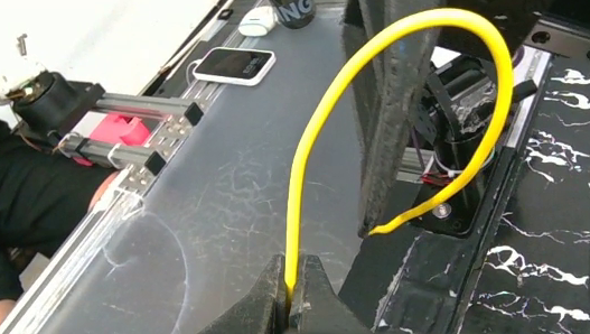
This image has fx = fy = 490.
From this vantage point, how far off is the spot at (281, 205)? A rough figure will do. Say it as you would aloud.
Sixty-two centimetres

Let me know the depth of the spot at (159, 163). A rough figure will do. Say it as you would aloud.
Seventy-eight centimetres

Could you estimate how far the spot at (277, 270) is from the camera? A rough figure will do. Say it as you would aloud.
Twelve centimetres

